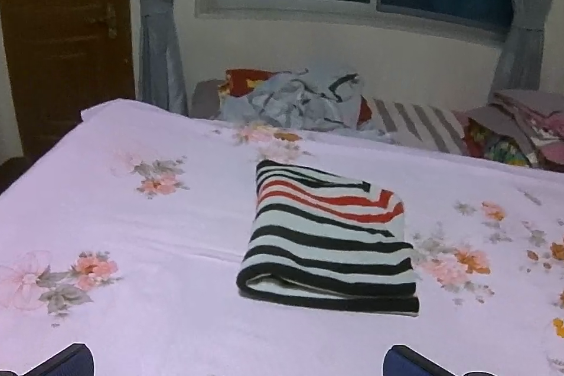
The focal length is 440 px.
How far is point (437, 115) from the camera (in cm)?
192.8
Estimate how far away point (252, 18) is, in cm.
196.4
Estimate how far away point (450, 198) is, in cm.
72.5
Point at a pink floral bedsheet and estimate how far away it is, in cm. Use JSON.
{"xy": [117, 245], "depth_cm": 57.7}
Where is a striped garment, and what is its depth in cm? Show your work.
Position in the image: (327, 240)
Endpoints: (253, 227), (410, 256)
Size in pixels = √((410 - 253)² + (256 - 227)²) = 160 px
Physical size ≈ 20.7 cm
Distance from the camera = focal length × physical size / size in pixels = 440 × 20.7 / 160 = 56.9 cm
